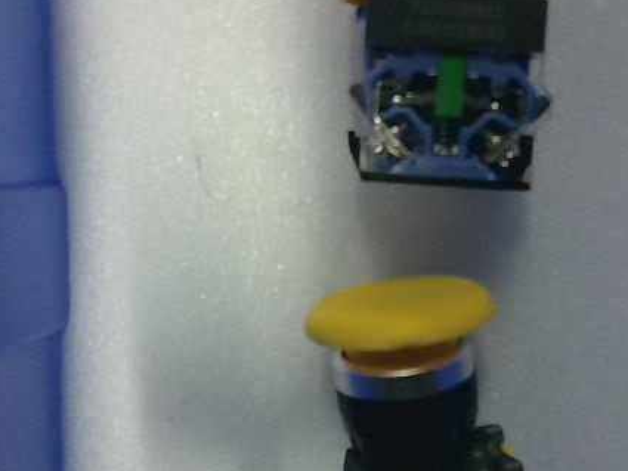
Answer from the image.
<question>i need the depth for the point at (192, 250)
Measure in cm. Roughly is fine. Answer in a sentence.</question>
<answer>In this image, the depth of the point at (192, 250) is roughly 16 cm.</answer>
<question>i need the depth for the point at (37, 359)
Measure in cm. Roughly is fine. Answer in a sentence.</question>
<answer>In this image, the depth of the point at (37, 359) is roughly 15 cm.</answer>
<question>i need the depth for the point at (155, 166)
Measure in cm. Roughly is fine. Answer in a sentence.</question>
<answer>In this image, the depth of the point at (155, 166) is roughly 16 cm.</answer>
